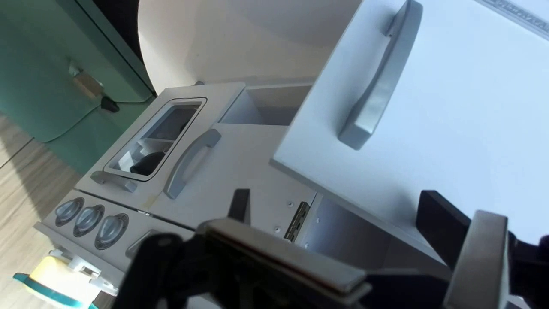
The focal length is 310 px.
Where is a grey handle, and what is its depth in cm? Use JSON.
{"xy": [206, 140], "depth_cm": 48.6}
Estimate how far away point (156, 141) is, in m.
0.624
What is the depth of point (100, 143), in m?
2.160
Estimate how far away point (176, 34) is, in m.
0.680
